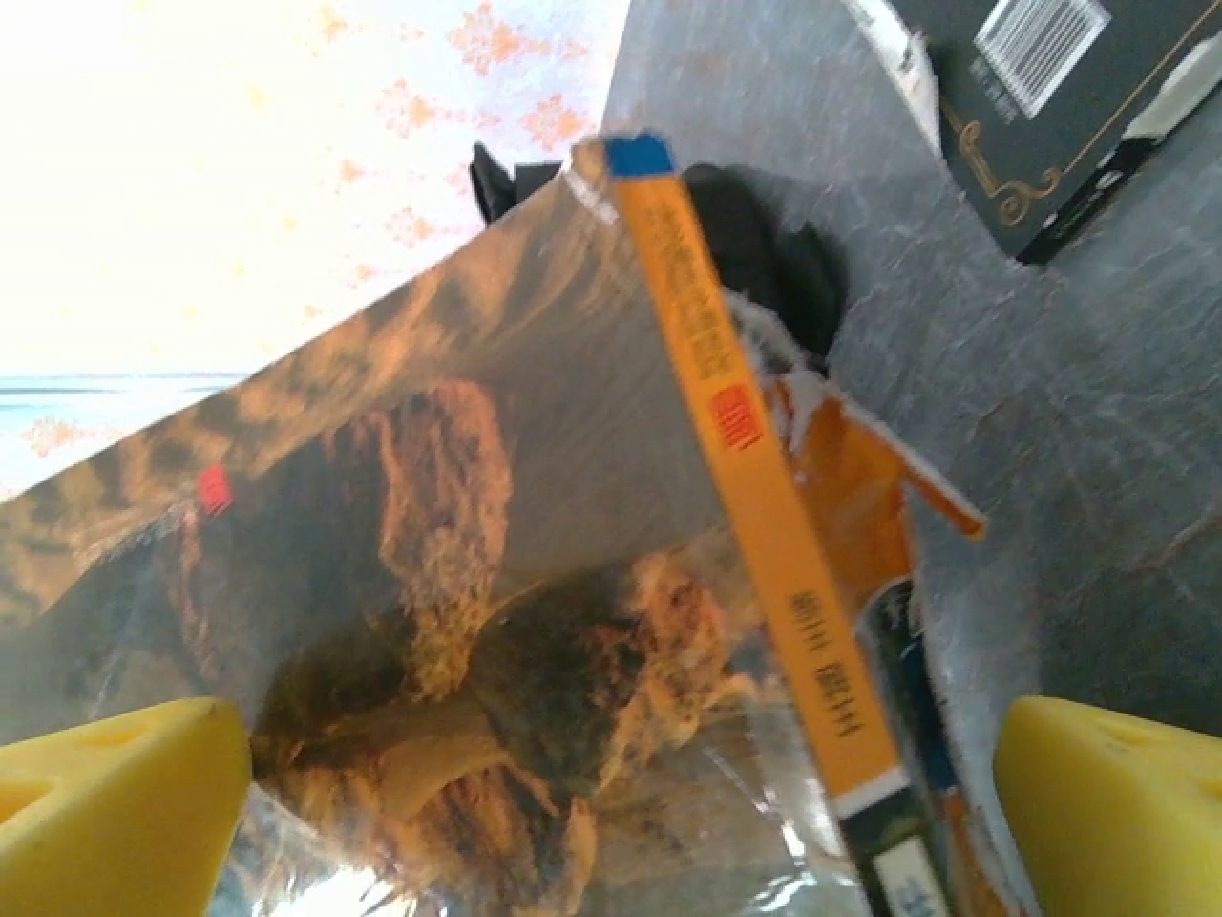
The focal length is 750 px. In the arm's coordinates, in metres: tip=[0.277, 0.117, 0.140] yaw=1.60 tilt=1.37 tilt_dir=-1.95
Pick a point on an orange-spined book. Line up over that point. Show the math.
Orange-spined book: at (573, 631)
Where the gripper would land: (621, 733)
Error right in the picture ≈ 0.006 m (measured parallel to the ground, though from here the point appears left of the landing spot)
Error up in the picture ≈ 0.016 m
Picture right, in the arm's axes = (cos(yaw), sin(yaw)) = (cos(1.60), sin(1.60)) = (-0.029, 1.000)
Picture up, in the arm's axes = (-sin(yaw), cos(yaw)) = (-1.000, -0.029)
Move = error right × picture right + error up × picture up = 0.006 × (-0.029, 1.000) + 0.016 × (-1.000, -0.029) = (-0.016, 0.006) m
New position = tip + move = (0.277, 0.117) + (-0.016, 0.006) = (0.261, 0.123) m
Distance to move = √((-0.016)² + 0.006²) = 0.017 m
Already lined up (within 0.02 m)? 0.017 < 0.02, so yes
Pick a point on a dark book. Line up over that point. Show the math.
Dark book: at (1041, 96)
Where the gripper would land: (621, 733)
Error right in the picture ≈ -0.058 m (measured parallel to the ground, though from here the point appears right of the landing spot)
Error up in the picture ≈ 0.112 m
Picture right, in the arm's axes = (cos(yaw), sin(yaw)) = (cos(1.60), sin(1.60)) = (-0.029, 1.000)
Picture up, in the arm's axes = (-sin(yaw), cos(yaw)) = (-1.000, -0.029)
Move = error right × picture right + error up × picture up = -0.058 × (-0.029, 1.000) + 0.112 × (-1.000, -0.029) = (-0.110, -0.061) m
New position = tip + move = (0.277, 0.117) + (-0.110, -0.061) = (0.167, 0.056) m
Distance to move = √((-0.110)² + (-0.061)²) = 0.126 m
Already lined up (within 0.02 m)? 0.126 ≥ 0.02, so no
